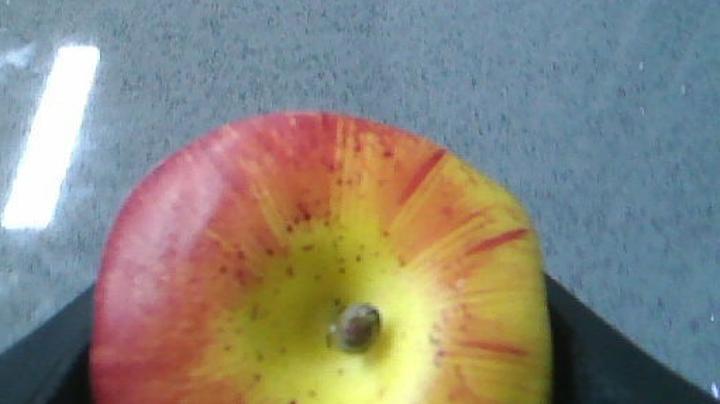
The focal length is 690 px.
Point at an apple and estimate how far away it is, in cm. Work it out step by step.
Pixel: (323, 325)
Edges: (96, 306), (545, 306)
Size in pixels = 545 - 96 = 449 px
True size: about 5.7 cm
Depth = focal length * true size / size in pixels = 690 * 5.7 / 449 = 8.8 cm
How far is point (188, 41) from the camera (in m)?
0.507
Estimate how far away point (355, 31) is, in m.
0.518
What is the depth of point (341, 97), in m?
0.464
